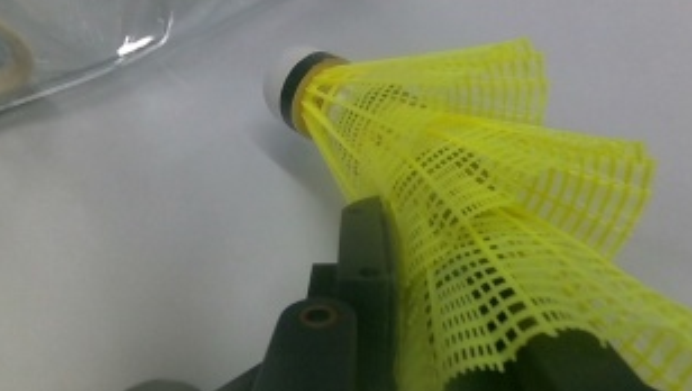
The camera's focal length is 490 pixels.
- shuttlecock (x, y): <495, 198>
